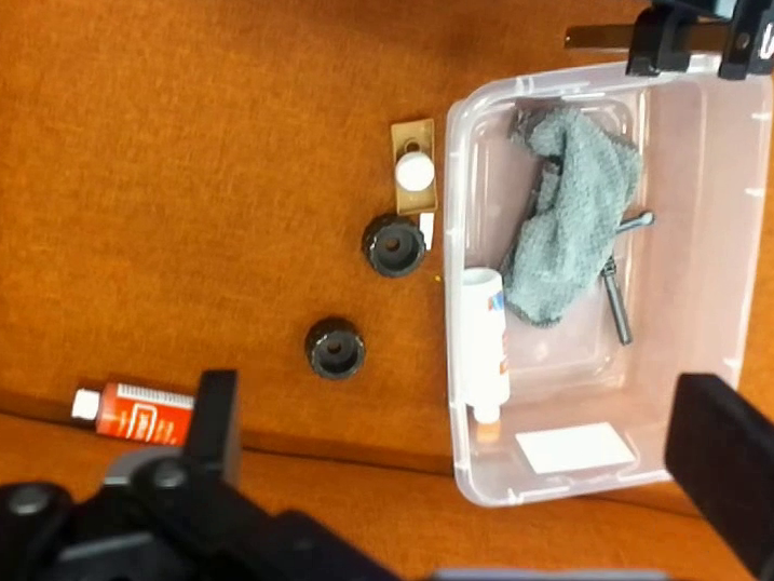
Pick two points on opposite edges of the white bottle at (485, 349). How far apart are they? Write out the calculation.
Real size ≈ 16.7 cm
Edges: (483, 267), (488, 436)
Size in the image = √((488 − 483)² + (436 − 267)²) = 169 px
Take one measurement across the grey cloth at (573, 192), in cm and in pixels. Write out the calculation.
Real size ≈ 20.4 cm
Edges: (566, 313), (579, 109)
Size in the image = √((579 − 566)² + (313 − 109)²) = 204 px
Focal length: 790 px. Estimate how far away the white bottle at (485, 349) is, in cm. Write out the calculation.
Distance from the camera = focal length × real size ÷ size in the image = 790 × 16.7 ÷ 169 = 78.1 cm
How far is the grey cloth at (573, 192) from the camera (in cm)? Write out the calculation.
Distance from the camera = focal length × real size ÷ size in the image = 790 × 20.4 ÷ 204 = 79.0 cm
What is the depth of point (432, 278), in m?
0.83
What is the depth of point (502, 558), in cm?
78.7
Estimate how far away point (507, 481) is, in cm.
72.8
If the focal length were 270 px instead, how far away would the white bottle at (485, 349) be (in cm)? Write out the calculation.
Distance from the camera = focal length × real size ÷ size in the image = 270 × 16.7 ÷ 169 = 26.7 cm
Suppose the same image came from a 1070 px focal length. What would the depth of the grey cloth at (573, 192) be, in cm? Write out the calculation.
Distance from the camera = focal length × real size ÷ size in the image = 1070 × 20.4 ÷ 204 = 107.0 cm
